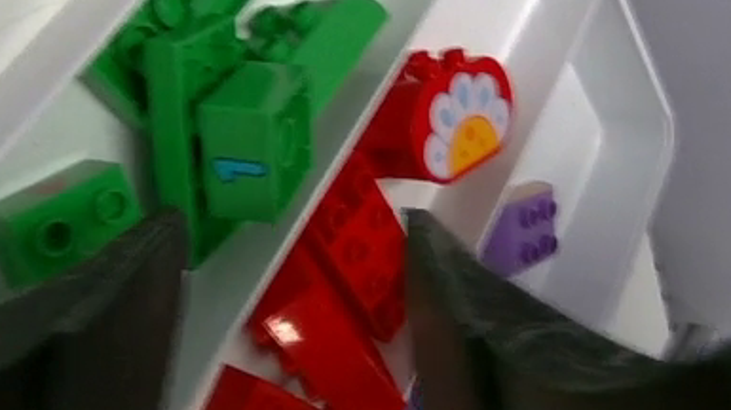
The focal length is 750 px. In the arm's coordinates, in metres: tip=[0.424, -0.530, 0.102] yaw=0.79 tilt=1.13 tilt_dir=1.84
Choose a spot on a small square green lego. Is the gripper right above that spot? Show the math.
Small square green lego: at (253, 124)
Spot straight below the gripper: (91, 204)
Error right in the picture ≈ 0.016 m
Error up in the picture ≈ 0.021 m
Picture right, in the arm's axes = (cos(yaw), sin(yaw)) = (cos(0.79), sin(0.79)) = (0.704, 0.710)
Picture up, in the arm's axes = (-sin(yaw), cos(yaw)) = (-0.710, 0.704)
Move = error right × picture right + error up × picture up = 0.016 × (0.704, 0.710) + 0.021 × (-0.710, 0.704) = (-0.004, 0.026) m
Goal = tip + move = (0.424, -0.530) + (-0.004, 0.026) = (0.420, -0.504) m
Distance to move = √((-0.004)² + 0.026²) = 0.026 m
Lined up (within 0.02 m)? 0.026 ≥ 0.02, so no
